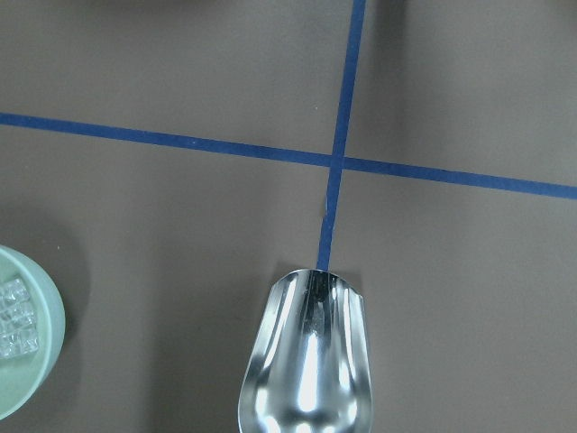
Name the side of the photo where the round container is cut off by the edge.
The left side
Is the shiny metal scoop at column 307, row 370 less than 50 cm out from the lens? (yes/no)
Yes
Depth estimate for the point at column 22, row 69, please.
Roughly 34.8 cm from the viewpoint.
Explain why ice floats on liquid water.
Ice floats because it is less dense than liquid water.
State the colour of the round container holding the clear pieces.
The round container is pale green.
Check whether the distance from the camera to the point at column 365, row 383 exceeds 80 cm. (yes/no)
No
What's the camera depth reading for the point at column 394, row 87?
Roughly 33.8 cm from the viewpoint.
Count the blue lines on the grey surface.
Two blue lines
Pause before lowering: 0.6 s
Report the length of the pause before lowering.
0.6 s
